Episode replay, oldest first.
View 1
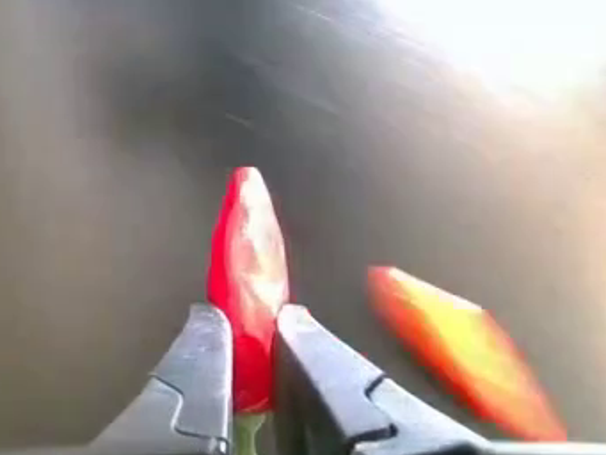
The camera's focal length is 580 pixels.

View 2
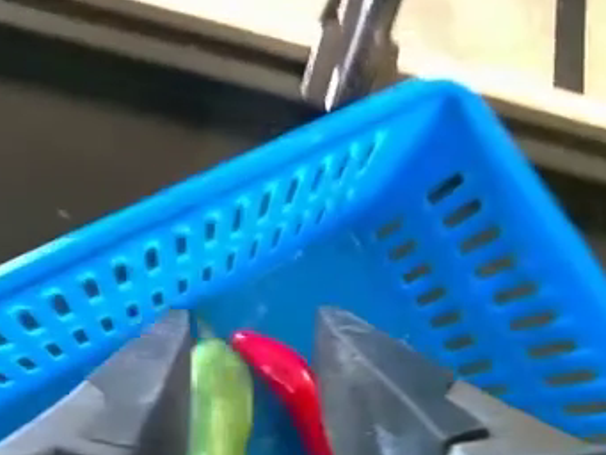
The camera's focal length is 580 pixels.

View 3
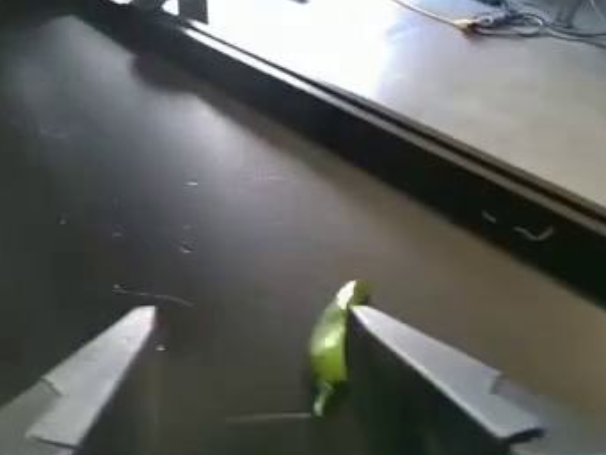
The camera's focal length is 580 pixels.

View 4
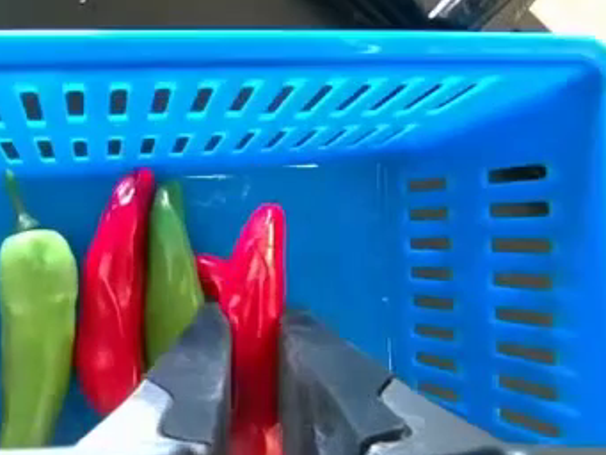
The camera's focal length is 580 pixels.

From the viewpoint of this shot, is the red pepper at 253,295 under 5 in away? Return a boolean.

True

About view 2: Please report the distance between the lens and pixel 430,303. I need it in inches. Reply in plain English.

That's 6.4 in.

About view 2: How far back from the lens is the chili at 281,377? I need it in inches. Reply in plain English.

Maybe 5.9 in.

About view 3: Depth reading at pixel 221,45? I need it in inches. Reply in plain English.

15.5 in or so.

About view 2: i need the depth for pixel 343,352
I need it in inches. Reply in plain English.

Maybe 3.5 in.

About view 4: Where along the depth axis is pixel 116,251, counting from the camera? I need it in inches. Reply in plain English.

4.4 in, roughly.

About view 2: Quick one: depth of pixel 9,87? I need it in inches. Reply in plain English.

It's roughly 6.6 in from the lens.

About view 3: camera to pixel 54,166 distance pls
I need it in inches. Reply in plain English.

Its depth is about 11.6 in.

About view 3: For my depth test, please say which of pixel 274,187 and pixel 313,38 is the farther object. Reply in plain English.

Pixel 313,38 is more distant.

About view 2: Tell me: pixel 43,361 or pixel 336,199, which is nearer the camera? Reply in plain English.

Pixel 43,361 is in front.

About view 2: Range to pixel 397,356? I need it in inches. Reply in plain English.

About 3.3 in from the camera.

